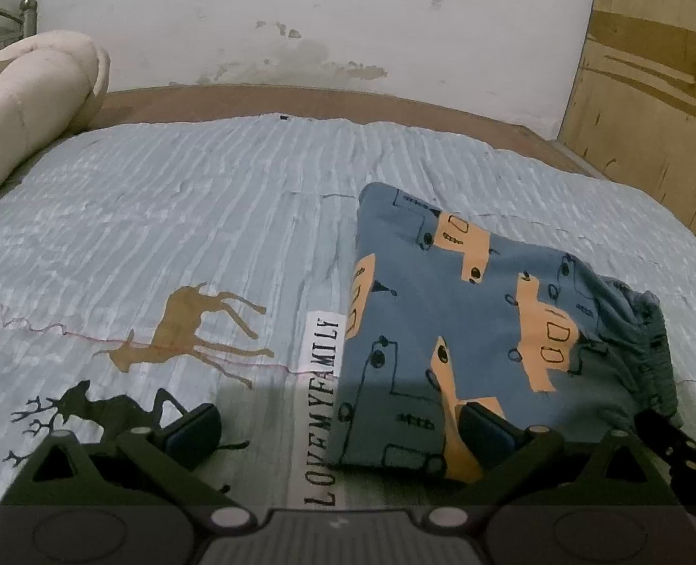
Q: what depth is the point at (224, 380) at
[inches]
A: approx. 6.2 inches
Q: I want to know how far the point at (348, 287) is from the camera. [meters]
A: approx. 0.228 meters
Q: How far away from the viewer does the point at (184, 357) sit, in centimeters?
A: approx. 16.6 centimeters
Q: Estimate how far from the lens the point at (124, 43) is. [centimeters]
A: approx. 104.7 centimeters
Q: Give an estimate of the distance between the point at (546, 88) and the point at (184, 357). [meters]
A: approx. 1.576 meters
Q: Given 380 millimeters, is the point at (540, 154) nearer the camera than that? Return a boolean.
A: false
